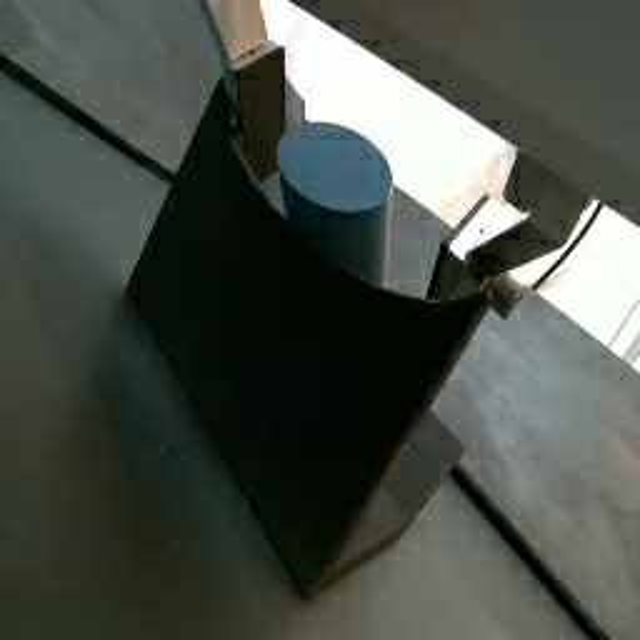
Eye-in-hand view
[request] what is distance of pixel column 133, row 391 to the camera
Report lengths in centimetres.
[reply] 11.7 cm
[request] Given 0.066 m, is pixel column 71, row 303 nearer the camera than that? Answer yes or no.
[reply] No
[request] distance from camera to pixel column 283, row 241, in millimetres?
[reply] 122 mm
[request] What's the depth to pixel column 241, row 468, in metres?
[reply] 0.120 m
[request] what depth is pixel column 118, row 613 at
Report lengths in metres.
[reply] 0.068 m
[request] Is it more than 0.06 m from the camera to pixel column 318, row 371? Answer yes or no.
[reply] Yes
